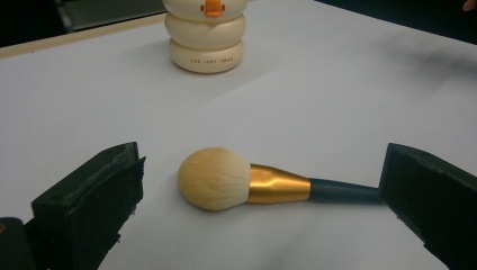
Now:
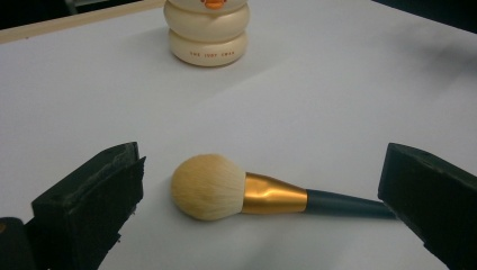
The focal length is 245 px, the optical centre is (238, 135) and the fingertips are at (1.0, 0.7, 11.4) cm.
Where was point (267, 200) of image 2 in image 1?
[271, 189]
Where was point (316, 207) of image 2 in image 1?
[320, 195]
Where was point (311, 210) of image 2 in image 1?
[315, 199]
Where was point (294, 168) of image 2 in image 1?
[295, 161]
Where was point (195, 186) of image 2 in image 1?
[202, 175]
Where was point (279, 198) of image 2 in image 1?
[283, 187]
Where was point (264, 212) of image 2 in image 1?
[270, 201]
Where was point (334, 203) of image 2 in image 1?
[338, 190]
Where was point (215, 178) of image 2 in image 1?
[221, 167]
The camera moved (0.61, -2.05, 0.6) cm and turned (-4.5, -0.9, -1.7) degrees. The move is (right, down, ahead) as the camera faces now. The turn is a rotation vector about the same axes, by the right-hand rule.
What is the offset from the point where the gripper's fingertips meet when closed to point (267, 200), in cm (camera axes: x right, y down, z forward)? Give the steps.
In image 1: (271, 189)
Lens distortion: small
With the camera's turn undone = (271, 189) rotated by (4.5, 0.9, 1.7) degrees = (273, 170)
Parallax in y = 170 − 200 = -30 px
Pixels from centre = 170 − 135 = 35 px
Depth = (focal length × move down − pixels from centre × move ahead) ÷ parallax = (245 × (-2.05) − 35 × 0.6) ÷ (-30) = (-502.25 − 21) ÷ (-30) = -523.25 ÷ (-30) = 17.4 cm
Right of the camera = (x − centre x) × depth ÷ focal length = (267 − 238) × 17.4 ÷ 245 = 2.1 cm
Down from the camera = (y − centre y) × depth ÷ focal length = (200 − 135) × 17.4 ÷ 245 = 4.6 cm
From the fingertips = (right, down, depth) − fingertips = (2.1, 4.6, 17.4) − (1.0, 0.7, 11.4) = (1.1, 3.9, 6.0) cm
Would closing now pinch that exact spot? no
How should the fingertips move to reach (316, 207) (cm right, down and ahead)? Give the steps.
In image 1: (320, 195)
Lens distortion: small
With the camera's turn undone = (320, 195) rotated by (4.5, 0.9, 1.7) degrees = (321, 178)
Parallax in y = 178 − 207 = -29 px
Pixels from centre = 178 − 135 = 43 px
Depth = (focal length × move down − pixels from centre × move ahead) ÷ parallax = (245 × (-2.05) − 43 × 0.6) ÷ (-29) = (-502.25 − 25.8) ÷ (-29) = -528.05 ÷ (-29) = 18.2 cm
Right of the camera = (x − centre x) × depth ÷ focal length = (316 − 238) × 18.2 ÷ 245 = 5.8 cm
Down from the camera = (y − centre y) × depth ÷ focal length = (207 − 135) × 18.2 ÷ 245 = 5.3 cm
From the fingertips = (right, down, depth) − fingertips = (5.8, 5.3, 18.2) − (1.0, 0.7, 11.4) = (4.8, 4.6, 6.8) cm
Would closing now pinch that exact spot? no
